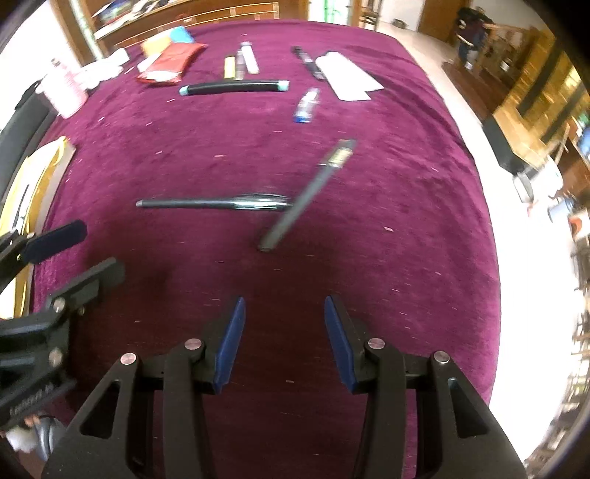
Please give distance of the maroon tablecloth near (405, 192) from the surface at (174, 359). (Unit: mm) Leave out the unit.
212
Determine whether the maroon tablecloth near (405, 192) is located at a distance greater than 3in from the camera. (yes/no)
Yes
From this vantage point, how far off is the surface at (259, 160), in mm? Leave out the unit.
203
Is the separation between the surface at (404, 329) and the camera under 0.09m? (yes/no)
No
